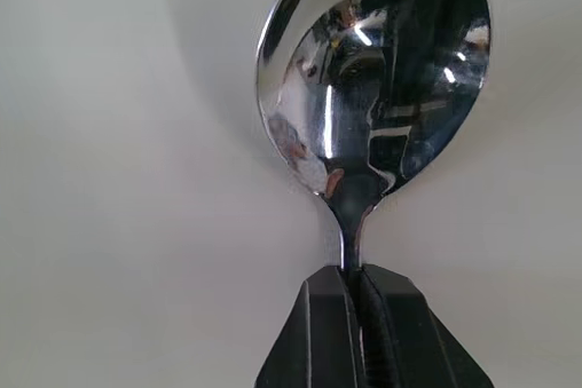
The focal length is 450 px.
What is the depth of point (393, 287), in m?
0.081
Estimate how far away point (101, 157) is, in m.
0.104
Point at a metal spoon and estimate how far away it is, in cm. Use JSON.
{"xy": [372, 60], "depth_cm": 8.8}
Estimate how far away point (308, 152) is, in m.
0.094
